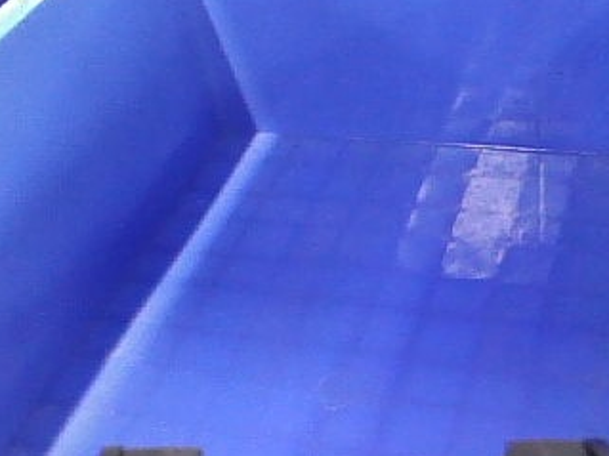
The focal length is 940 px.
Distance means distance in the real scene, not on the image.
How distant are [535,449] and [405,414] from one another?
1.162 feet

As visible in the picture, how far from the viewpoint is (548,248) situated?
20.65 inches

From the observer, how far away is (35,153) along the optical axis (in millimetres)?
486

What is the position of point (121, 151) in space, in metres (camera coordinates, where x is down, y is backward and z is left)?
(-0.044, -0.557, 0.106)

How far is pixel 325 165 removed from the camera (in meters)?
0.63

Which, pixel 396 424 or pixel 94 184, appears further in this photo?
pixel 94 184

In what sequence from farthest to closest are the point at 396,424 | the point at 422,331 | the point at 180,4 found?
the point at 180,4 → the point at 422,331 → the point at 396,424

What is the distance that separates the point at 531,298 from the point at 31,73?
0.28 meters

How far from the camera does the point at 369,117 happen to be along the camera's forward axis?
24.75 inches

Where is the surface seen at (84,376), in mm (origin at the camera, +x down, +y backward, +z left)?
(79, -506, 116)

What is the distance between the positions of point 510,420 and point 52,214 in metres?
0.26

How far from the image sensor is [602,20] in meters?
0.53

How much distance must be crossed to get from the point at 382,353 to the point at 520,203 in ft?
0.46

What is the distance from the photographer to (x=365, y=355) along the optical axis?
1.601ft

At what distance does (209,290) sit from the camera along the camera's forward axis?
1.794 ft

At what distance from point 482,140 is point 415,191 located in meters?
0.06

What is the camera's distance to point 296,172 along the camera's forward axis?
62.6cm

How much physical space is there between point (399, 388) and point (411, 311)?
0.176 ft

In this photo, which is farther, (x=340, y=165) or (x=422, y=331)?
(x=340, y=165)

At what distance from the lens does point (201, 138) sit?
0.64 m

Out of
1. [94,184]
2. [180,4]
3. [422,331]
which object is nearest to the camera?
[422,331]

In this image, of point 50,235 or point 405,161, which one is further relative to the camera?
point 405,161

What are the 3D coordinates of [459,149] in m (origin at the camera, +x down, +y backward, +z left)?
(-0.051, -0.611, -0.100)
